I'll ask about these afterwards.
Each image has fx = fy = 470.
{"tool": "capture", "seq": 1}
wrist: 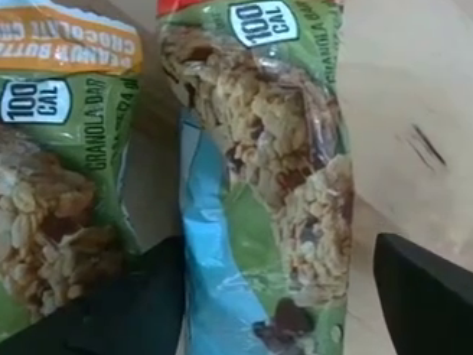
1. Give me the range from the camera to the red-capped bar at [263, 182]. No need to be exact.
The depth is 8 centimetres.
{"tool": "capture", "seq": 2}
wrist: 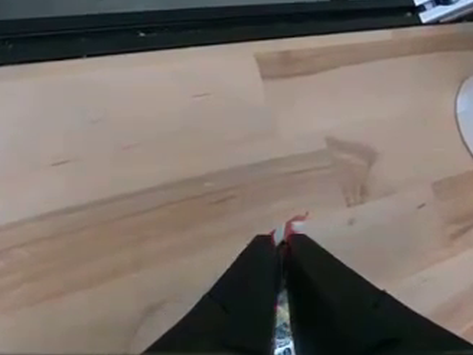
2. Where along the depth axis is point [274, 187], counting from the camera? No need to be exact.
It's about 23 centimetres away.
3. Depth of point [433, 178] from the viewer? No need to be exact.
I'd estimate 27 centimetres.
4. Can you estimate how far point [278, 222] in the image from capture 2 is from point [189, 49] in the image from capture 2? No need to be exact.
~9 centimetres
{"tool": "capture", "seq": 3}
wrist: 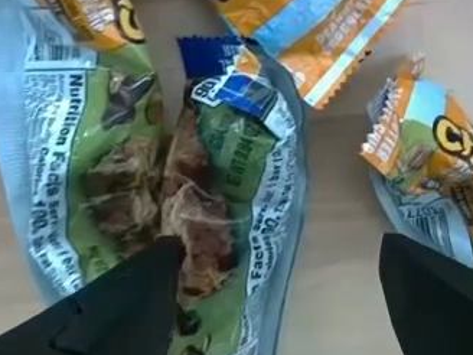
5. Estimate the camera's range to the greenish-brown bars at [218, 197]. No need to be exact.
Maybe 11 centimetres.
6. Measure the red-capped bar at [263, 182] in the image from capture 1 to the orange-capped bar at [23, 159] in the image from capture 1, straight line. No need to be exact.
Approximately 4 centimetres.
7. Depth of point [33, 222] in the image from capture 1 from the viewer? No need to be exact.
Approximately 8 centimetres.
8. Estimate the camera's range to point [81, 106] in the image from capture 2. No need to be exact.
About 20 centimetres from the camera.
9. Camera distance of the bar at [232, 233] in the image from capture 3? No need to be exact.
That's 11 centimetres.
